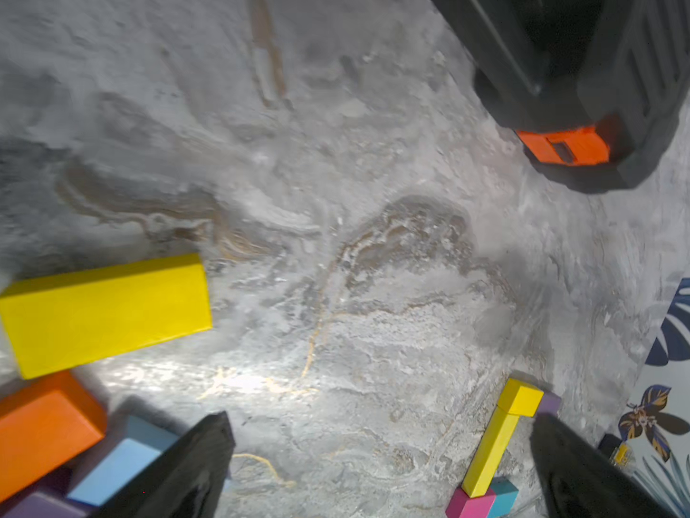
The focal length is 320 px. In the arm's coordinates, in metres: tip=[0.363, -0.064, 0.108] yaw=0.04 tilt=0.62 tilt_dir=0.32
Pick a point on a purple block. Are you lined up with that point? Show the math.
Purple block: at (34, 516)
Going straight down, the gripper lands at: (279, 306)
Gap right in the picture ≈ -0.102 m
Gap up in the picture ≈ -0.050 m
Picture right, in the arm's axes = (cos(yaw), sin(yaw)) = (cos(0.04), sin(0.04)) = (0.999, 0.040)
Picture up, in the arm's axes = (-sin(yaw), cos(yaw)) = (-0.040, 0.999)
Move = gap right * picture right + gap up * picture up = -0.102 * (0.999, 0.040) + (-0.050) * (-0.040, 0.999) = (-0.100, -0.054) m
Target = tip + move = (0.363, -0.064) + (-0.100, -0.054) = (0.263, -0.118) m
Distance to move = sqrt((-0.100)^2 + (-0.054)^2) = 0.114 m
Lined up (within 0.02 m)? 0.114 >= 0.02, so no
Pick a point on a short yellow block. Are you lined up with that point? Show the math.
Short yellow block: at (519, 399)
Going straight down, the gripper lands at: (279, 306)
Gap right in the picture ≈ 0.227 m
Gap up in the picture ≈ -0.157 m
Picture right, in the arm's axes = (cos(yaw), sin(yaw)) = (cos(0.04), sin(0.04)) = (0.999, 0.040)
Picture up, in the arm's axes = (-sin(yaw), cos(yaw)) = (-0.040, 0.999)
Move = gap right * picture right + gap up * picture up = 0.227 * (0.999, 0.040) + (-0.157) * (-0.040, 0.999) = (0.233, -0.148) m
Target = tip + move = (0.363, -0.064) + (0.233, -0.148) = (0.596, -0.212) m
Distance to move = sqrt(0.233^2 + (-0.148)^2) = 0.276 m
Lined up (within 0.02 m)? 0.276 >= 0.02, so no
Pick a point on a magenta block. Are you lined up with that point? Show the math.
Magenta block: at (465, 510)
Going straight down, the gripper lands at: (279, 306)
Gap right in the picture ≈ 0.161 m
Gap up in the picture ≈ -0.256 m
Picture right, in the arm's axes = (cos(yaw), sin(yaw)) = (cos(0.04), sin(0.04)) = (0.999, 0.040)
Picture up, in the arm's axes = (-sin(yaw), cos(yaw)) = (-0.040, 0.999)
Move = gap right * picture right + gap up * picture up = 0.161 * (0.999, 0.040) + (-0.256) * (-0.040, 0.999) = (0.171, -0.249) m
Target = tip + move = (0.363, -0.064) + (0.171, -0.249) = (0.534, -0.313) m
Distance to move = sqrt(0.171^2 + (-0.249)^2) = 0.302 m
Lined up (within 0.02 m)? 0.302 >= 0.02, so no
